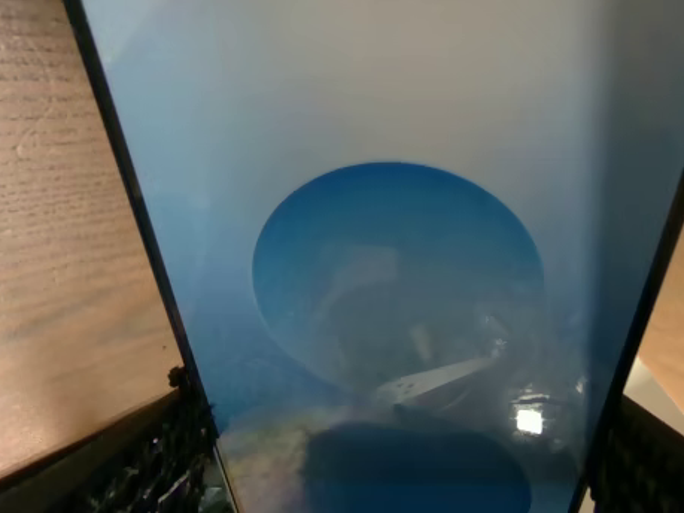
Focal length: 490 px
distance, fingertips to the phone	57 millimetres
